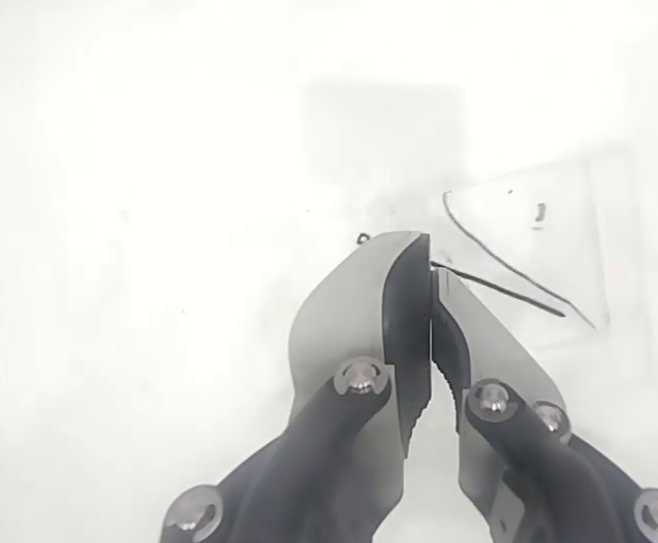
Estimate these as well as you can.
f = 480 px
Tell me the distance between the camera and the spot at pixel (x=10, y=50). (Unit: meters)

It's about 0.222 meters away.

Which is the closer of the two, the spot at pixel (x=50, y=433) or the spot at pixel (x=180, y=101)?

The spot at pixel (x=180, y=101) is closer to the camera.

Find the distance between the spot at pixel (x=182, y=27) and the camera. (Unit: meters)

0.203 meters.

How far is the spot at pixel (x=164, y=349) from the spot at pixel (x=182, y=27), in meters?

Just about 0.145 meters.

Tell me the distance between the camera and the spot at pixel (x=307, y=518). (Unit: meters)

About 0.068 meters from the camera.

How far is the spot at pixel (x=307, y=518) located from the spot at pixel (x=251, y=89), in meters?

It comes to 0.176 meters.

